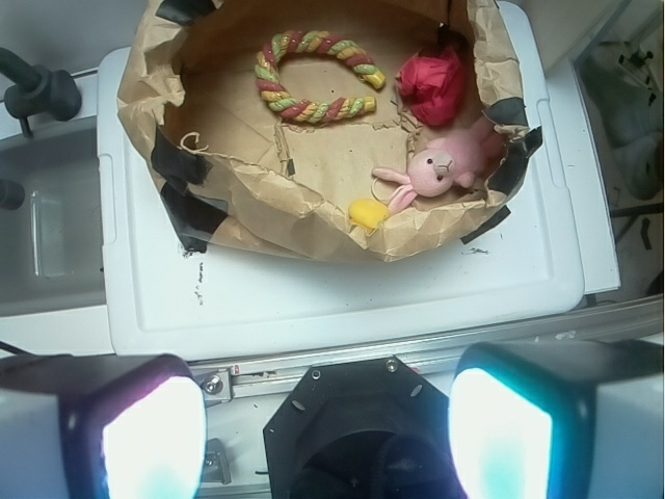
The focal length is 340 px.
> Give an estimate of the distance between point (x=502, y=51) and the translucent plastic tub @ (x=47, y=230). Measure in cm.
It's about 38.3 cm.
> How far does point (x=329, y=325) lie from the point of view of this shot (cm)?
Maybe 28.3 cm.
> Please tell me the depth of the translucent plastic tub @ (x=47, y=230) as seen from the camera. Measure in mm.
Its depth is about 297 mm.
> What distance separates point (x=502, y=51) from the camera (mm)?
Point (x=502, y=51) sits about 192 mm away.
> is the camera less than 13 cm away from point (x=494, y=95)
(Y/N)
N.
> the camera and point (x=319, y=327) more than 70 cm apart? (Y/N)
N.
